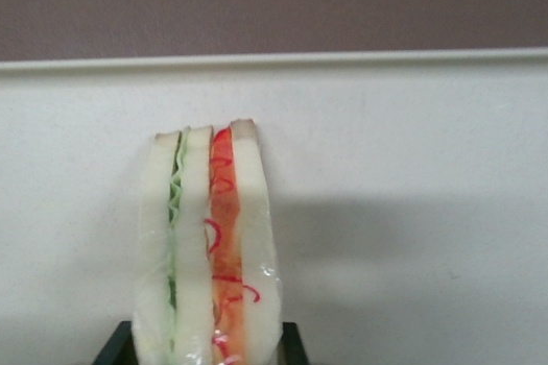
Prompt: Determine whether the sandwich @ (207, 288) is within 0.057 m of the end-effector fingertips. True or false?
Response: True

